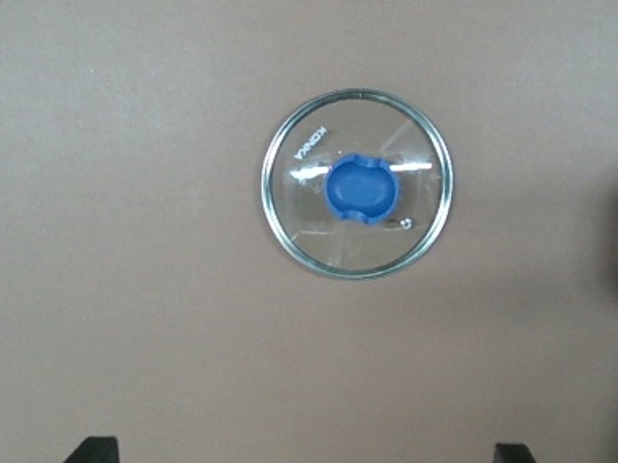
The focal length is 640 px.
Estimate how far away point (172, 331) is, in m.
0.588
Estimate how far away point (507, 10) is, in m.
0.564
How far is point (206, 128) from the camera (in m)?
0.563
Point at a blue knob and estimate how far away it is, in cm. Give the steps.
Position in the image: (362, 187)
Opposite edges: (325, 180), (398, 197)
Apparent size = sqrt((398 - 325)^2 + (197 - 180)^2) = 75 px
Physical size: about 6.3 cm
Depth = focal length * physical size / apparent size = 640 * 6.3 / 75 = 53.8 cm
